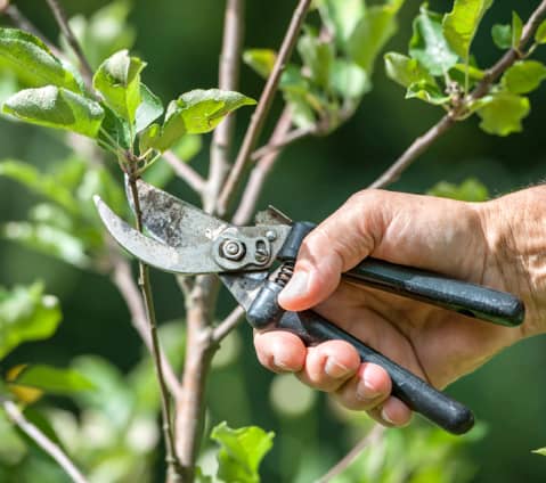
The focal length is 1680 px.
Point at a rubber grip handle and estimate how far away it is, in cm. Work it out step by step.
Pixel: (397, 374)
Opposite edges: (285, 312), (470, 426)
Size in pixels = sqrt((470 - 285)^2 + (426 - 312)^2) = 217 px
Physical size ≈ 9.8 cm
Depth = focal length * physical size / size in pixels = 1680 * 9.8 / 217 = 75.9 cm
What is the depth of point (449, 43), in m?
0.812
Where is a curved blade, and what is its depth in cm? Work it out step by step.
Pixel: (157, 248)
Opposite edges: (95, 203), (220, 270)
Size in pixels = sqrt((220 - 95)^2 + (270 - 203)^2) = 142 px
Physical size ≈ 6.5 cm
Depth = focal length * physical size / size in pixels = 1680 * 6.5 / 142 = 76.9 cm
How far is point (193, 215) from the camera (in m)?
0.794
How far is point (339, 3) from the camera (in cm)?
93.0
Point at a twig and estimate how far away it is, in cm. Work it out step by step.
Pixel: (156, 351)
Opposite edges: (131, 160), (174, 479)
Size in pixels = sqrt((174 - 131)^2 + (479 - 160)^2) = 322 px
Physical size ≈ 15.6 cm
Depth = focal length * physical size / size in pixels = 1680 * 15.6 / 322 = 81.4 cm
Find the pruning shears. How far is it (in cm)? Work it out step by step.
Pixel: (262, 283)
Opposite edges: (95, 201), (519, 324)
Size in pixels = sqrt((519 - 95)^2 + (324 - 201)^2) = 441 px
Physical size ≈ 20.7 cm
Depth = focal length * physical size / size in pixels = 1680 * 20.7 / 441 = 78.9 cm
